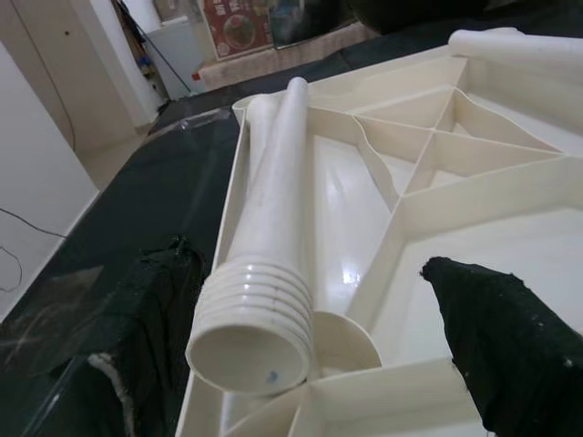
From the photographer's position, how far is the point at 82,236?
1.274 ft

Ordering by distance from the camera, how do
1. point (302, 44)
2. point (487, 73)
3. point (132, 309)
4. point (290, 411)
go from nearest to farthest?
point (132, 309), point (290, 411), point (487, 73), point (302, 44)

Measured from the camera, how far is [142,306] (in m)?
0.07

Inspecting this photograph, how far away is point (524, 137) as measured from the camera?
26.7cm

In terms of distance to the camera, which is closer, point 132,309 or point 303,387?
point 132,309

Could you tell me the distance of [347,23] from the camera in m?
1.09

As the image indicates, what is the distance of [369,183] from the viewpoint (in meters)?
0.31

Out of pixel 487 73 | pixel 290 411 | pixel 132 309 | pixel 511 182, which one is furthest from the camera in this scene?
pixel 487 73

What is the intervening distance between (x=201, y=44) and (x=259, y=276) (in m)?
1.16

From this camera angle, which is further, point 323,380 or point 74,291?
point 74,291

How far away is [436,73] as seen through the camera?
1.502 feet

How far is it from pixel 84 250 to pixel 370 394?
0.32 m

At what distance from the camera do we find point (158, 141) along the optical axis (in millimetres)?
598

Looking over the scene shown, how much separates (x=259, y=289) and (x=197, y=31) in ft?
3.84

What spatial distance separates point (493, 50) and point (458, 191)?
233 millimetres

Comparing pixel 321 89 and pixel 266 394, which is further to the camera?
pixel 321 89

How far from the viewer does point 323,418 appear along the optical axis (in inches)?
5.75

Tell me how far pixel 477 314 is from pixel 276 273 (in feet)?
0.25

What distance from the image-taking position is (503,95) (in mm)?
375

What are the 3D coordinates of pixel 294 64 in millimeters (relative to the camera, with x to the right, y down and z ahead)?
(0, -455, 1092)

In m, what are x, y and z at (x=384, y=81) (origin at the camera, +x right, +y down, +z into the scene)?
(0.114, -0.174, 0.470)

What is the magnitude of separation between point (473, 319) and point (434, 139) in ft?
0.82

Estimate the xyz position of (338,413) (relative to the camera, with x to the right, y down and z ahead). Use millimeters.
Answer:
(17, 76, 145)
